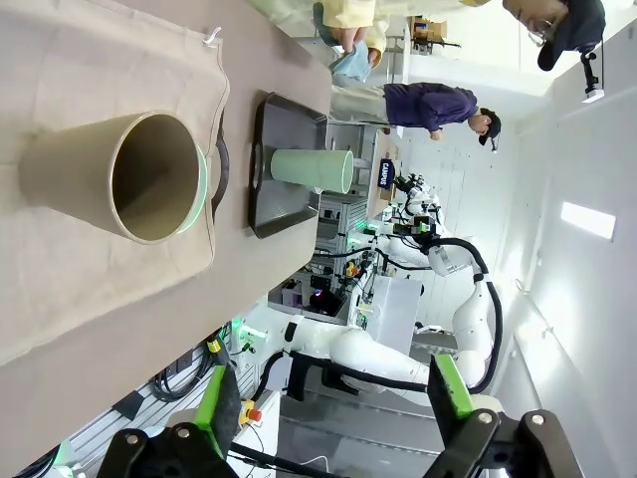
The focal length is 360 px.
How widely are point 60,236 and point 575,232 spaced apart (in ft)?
12.466

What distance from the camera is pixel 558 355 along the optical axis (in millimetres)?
2831

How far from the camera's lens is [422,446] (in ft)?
11.592

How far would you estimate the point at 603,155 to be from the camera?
2426 millimetres

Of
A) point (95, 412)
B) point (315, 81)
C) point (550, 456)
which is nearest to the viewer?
point (550, 456)

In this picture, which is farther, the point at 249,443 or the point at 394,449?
the point at 394,449

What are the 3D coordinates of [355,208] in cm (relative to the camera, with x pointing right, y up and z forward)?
(28.6, 26.6, 263.5)

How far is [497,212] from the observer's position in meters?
4.896

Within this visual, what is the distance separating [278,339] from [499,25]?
4.893m

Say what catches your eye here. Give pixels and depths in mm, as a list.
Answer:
- tan cup (129, 179): 273 mm

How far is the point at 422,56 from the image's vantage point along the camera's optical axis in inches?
138.47

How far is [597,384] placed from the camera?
2.077m

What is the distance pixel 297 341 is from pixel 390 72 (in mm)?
3416

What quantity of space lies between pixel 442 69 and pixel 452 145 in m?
1.579

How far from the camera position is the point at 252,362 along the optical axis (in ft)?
3.534

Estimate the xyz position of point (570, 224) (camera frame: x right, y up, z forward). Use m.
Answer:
(2.554, 0.204, 3.007)

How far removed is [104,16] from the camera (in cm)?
27.6

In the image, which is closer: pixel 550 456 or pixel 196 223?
pixel 550 456
